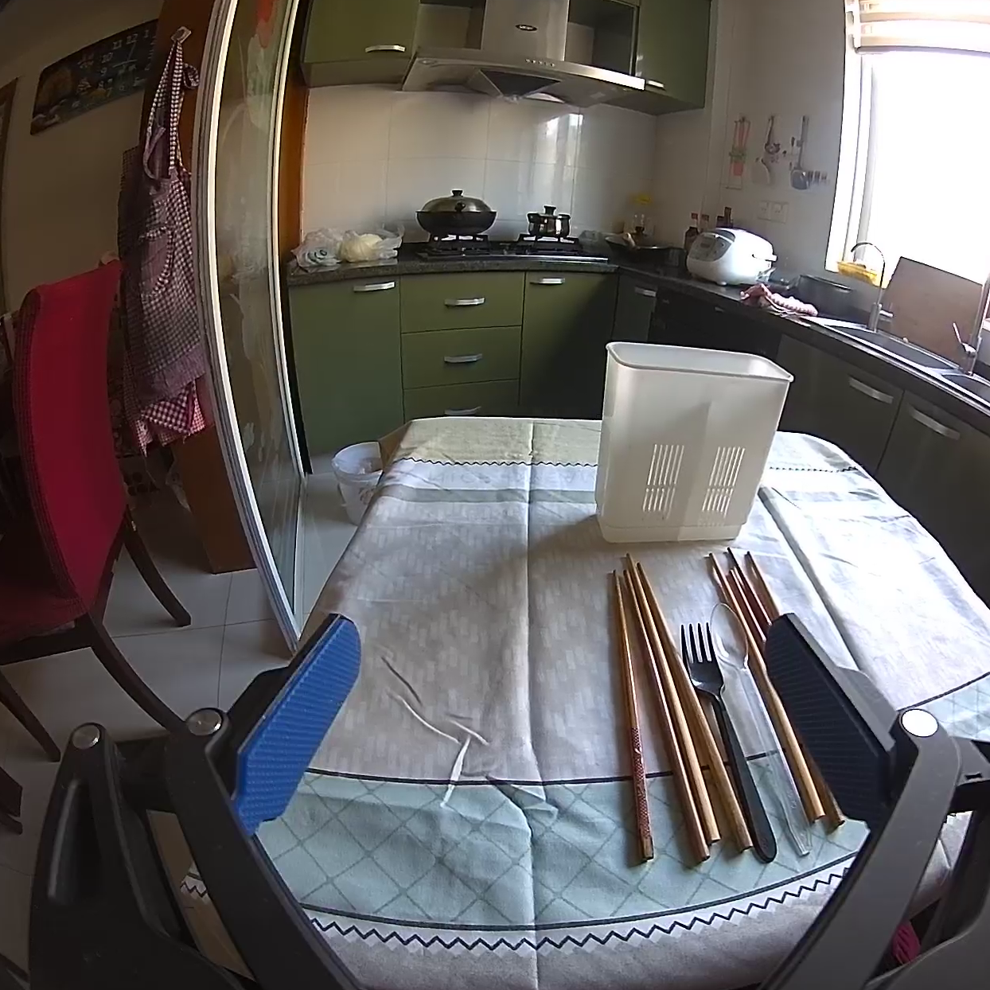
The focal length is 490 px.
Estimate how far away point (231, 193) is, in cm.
72.8
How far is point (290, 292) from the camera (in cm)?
141.6
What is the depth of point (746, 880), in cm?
17.6
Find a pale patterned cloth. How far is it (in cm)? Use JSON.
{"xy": [502, 599], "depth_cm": 35.2}
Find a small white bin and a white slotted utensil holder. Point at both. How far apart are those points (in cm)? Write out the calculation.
Small white bin: pixel (357, 479), depth ≈ 149.3 cm
White slotted utensil holder: pixel (689, 450), depth ≈ 37.5 cm
Offset in the image plane ≈ 75.9 cm
Depth offset = 149.3 - 37.5 = 111.8 cm
Total distance = sqrt(offset in the image plane^2 + depth offset^2) = sqrt(75.9^2 + 111.8^2) = 135.1 cm
